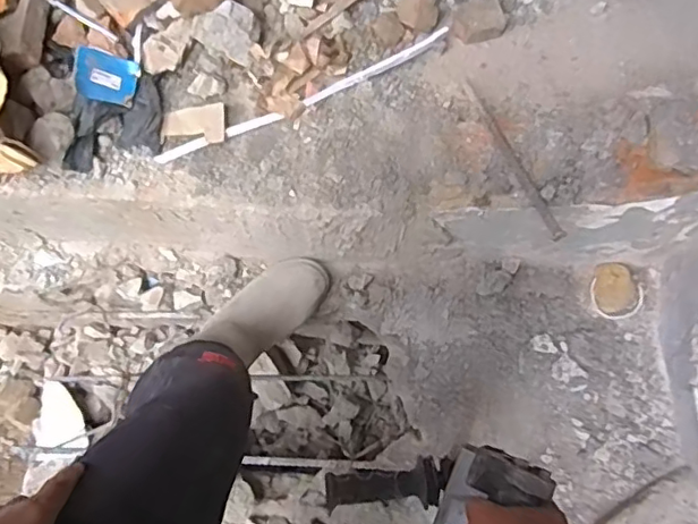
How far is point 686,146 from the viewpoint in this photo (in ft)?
2.641

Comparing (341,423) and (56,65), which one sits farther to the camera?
(341,423)

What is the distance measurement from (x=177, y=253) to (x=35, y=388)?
0.605 meters

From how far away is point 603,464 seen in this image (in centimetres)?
109.2

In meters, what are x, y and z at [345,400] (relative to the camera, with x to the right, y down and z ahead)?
(-0.009, 0.307, 1.412)

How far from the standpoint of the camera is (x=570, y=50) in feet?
3.433

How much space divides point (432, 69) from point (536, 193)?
0.958 feet

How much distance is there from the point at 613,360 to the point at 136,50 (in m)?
0.958

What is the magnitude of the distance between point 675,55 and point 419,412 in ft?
2.407

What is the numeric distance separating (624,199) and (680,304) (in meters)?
0.300

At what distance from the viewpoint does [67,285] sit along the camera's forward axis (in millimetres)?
1226

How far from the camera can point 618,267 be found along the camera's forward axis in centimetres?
112.6

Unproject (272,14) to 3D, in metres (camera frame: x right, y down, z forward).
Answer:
(-0.123, -0.397, 1.021)

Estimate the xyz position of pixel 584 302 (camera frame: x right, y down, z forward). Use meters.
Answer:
(0.426, 0.073, 1.156)

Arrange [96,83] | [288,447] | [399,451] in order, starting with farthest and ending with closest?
[288,447] → [399,451] → [96,83]

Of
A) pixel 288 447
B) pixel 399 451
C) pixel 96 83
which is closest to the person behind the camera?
pixel 96 83

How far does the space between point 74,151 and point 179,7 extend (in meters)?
0.266

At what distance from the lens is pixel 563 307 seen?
45.59 inches

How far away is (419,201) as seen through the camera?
37.21 inches

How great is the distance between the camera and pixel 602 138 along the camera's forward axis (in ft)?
2.804

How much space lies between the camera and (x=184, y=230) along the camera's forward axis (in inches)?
43.66
